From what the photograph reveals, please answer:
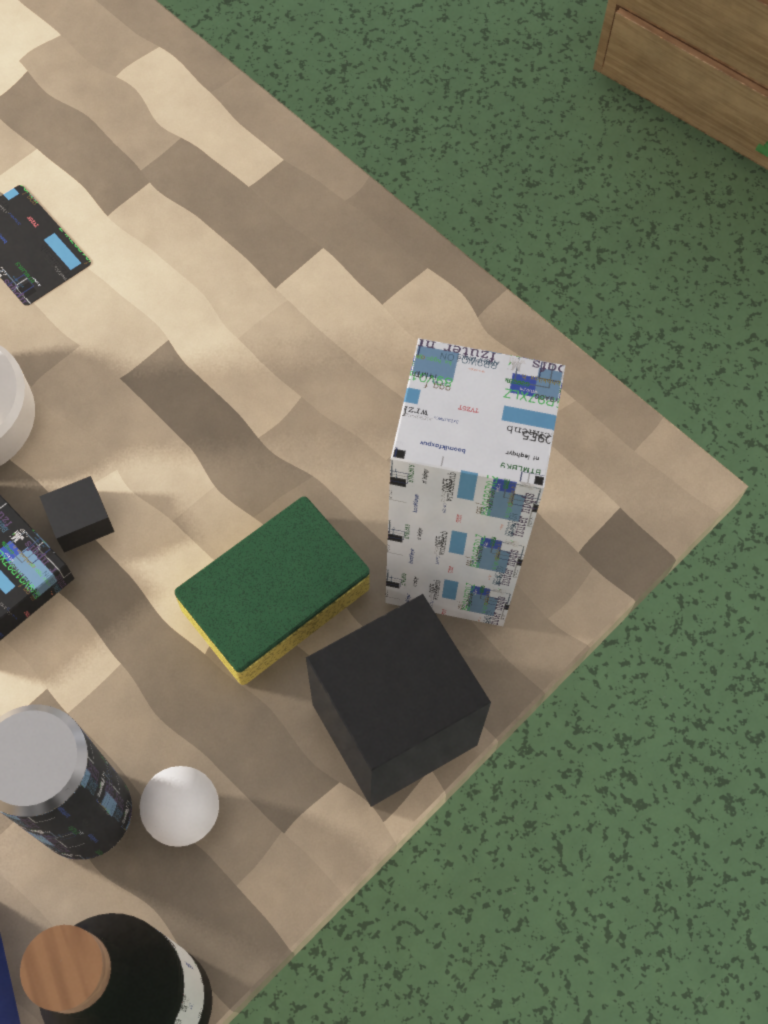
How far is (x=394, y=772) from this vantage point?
26.74 inches

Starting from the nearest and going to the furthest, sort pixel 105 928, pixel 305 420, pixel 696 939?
pixel 105 928, pixel 305 420, pixel 696 939

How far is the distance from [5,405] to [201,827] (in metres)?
0.286

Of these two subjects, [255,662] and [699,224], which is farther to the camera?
[699,224]

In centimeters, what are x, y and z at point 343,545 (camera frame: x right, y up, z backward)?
(-2.4, -2.0, -75.9)

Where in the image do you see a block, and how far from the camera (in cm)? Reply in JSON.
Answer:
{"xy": [76, 514], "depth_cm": 77.5}

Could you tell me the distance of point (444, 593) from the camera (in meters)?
0.742

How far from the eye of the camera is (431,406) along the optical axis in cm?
60.9

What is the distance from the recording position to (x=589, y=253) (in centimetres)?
192.9

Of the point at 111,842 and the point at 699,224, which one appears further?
the point at 699,224

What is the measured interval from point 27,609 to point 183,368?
0.617ft

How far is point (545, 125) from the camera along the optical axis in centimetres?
202.5

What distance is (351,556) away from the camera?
2.480 feet

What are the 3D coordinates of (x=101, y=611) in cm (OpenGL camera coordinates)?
(-16.9, -5.9, -77.4)

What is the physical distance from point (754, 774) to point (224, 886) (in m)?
1.066

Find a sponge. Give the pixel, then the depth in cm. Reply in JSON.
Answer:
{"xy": [273, 589], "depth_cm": 74.7}

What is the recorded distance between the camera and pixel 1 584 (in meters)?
0.754

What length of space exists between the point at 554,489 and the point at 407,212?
0.229 meters

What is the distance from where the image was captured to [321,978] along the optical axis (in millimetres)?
1513
